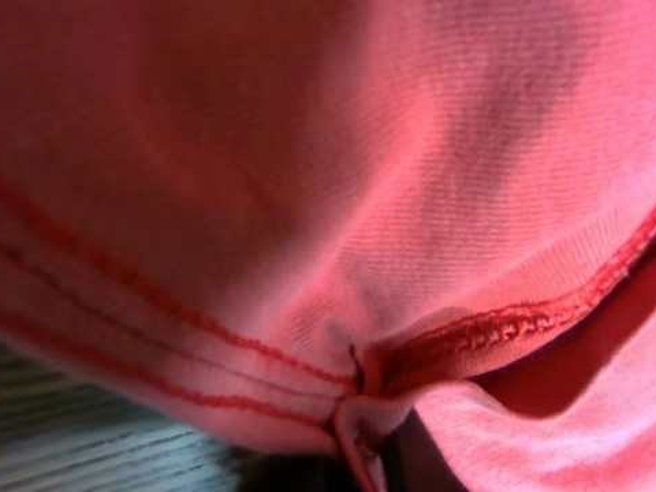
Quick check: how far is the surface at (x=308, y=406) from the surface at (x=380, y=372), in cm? 1.9 centimetres
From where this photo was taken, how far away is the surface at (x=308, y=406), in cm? 8.1 centimetres
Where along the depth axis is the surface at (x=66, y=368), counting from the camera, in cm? 7.0 centimetres
